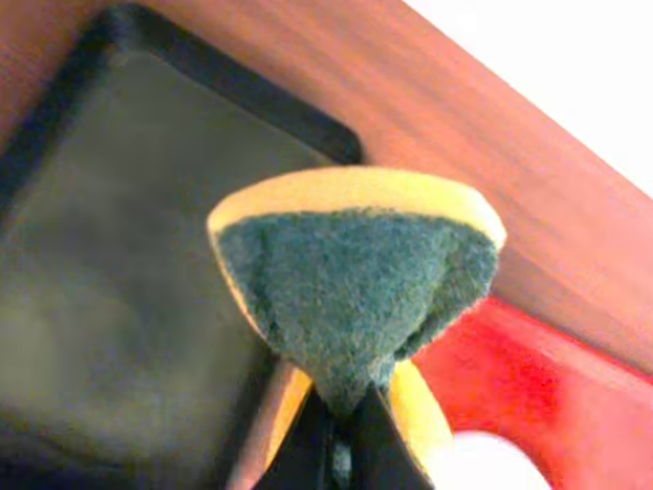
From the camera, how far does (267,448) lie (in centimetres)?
29.7

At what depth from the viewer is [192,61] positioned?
0.300 m

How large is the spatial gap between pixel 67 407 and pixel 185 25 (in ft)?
0.860

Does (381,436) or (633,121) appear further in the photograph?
(633,121)

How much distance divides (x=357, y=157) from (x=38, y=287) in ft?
0.705

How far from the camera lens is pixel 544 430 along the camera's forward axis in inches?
14.77

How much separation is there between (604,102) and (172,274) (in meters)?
0.391

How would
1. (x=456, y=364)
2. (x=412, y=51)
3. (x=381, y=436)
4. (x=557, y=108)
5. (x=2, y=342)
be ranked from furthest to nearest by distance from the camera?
(x=557, y=108) > (x=412, y=51) > (x=456, y=364) > (x=2, y=342) > (x=381, y=436)

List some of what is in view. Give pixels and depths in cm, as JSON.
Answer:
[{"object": "dark green-black tub", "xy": [61, 300], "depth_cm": 26.8}, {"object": "sponge", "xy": [353, 278], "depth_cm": 7.6}]

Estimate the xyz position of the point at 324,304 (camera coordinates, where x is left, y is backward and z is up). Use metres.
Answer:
(0.000, -0.077, -0.010)

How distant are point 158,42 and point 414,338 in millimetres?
288

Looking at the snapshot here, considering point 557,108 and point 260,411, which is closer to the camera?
point 260,411

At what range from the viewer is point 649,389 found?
415mm

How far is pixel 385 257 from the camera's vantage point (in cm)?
7.5

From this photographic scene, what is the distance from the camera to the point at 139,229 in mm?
287

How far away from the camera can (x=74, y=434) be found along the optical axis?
10.30 inches

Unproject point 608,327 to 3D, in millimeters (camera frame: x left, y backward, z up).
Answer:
(-277, -418, -81)

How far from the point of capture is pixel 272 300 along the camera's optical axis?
3.13 inches
